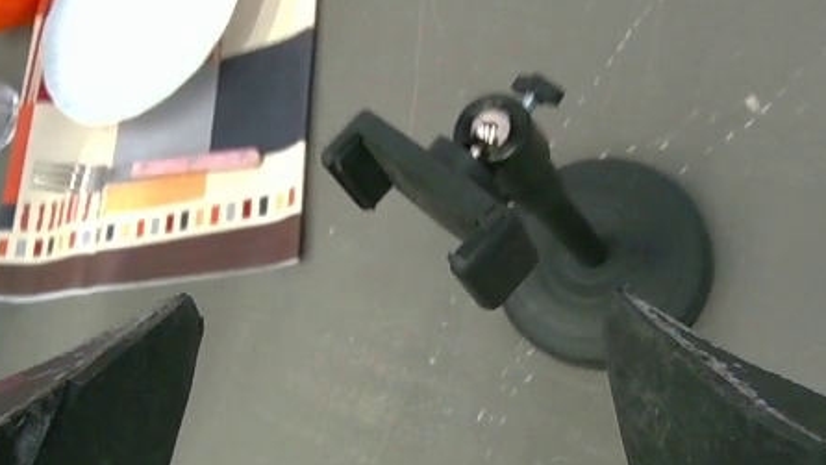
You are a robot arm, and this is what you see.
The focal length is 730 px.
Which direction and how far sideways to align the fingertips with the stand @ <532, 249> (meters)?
0.04 right
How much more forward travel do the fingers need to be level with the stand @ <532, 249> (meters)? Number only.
0.05
